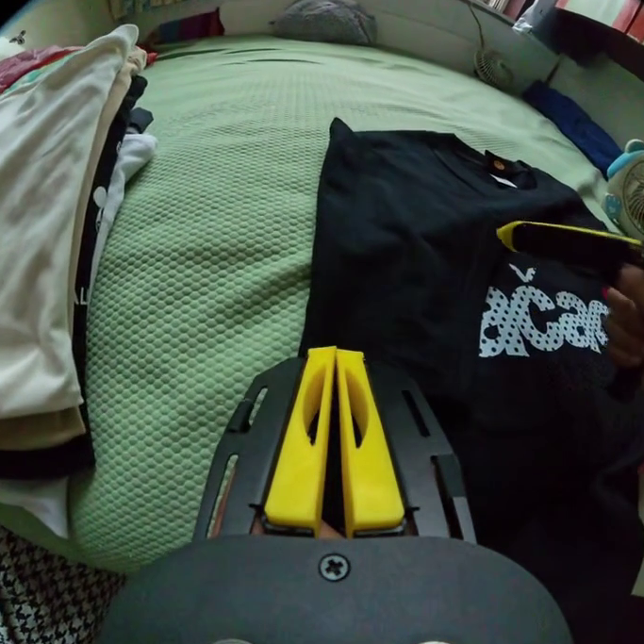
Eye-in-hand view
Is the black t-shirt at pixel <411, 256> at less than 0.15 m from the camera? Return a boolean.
false

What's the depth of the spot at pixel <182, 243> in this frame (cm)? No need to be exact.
26

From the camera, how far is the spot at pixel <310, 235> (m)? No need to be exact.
0.28

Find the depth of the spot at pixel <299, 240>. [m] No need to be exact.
0.28

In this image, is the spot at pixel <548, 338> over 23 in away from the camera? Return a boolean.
false

